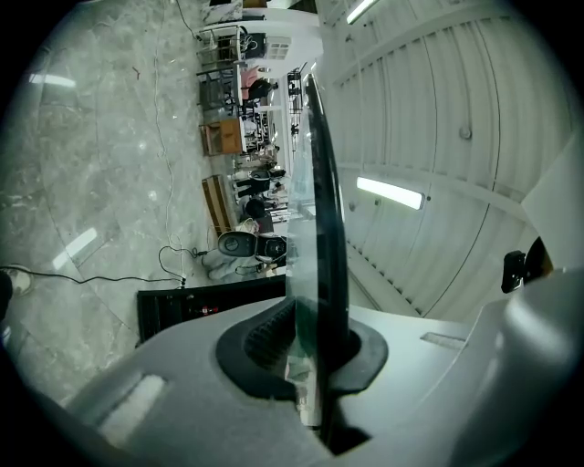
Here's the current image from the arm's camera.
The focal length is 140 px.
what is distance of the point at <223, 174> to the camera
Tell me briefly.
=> Depth: 8.2 feet.
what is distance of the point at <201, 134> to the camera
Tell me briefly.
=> Depth: 6.1 feet.
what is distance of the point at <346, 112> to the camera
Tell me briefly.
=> Depth: 7.1 feet.
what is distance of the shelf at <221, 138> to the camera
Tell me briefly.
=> Depth: 6.4 feet.
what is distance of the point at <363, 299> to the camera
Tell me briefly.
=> Depth: 7.1 feet.
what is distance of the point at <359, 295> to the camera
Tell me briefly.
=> Depth: 7.5 feet.
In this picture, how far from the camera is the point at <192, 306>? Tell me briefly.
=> Close to 2.3 feet.
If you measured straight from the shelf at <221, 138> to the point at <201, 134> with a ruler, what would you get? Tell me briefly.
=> Roughly 1.3 feet in a straight line.
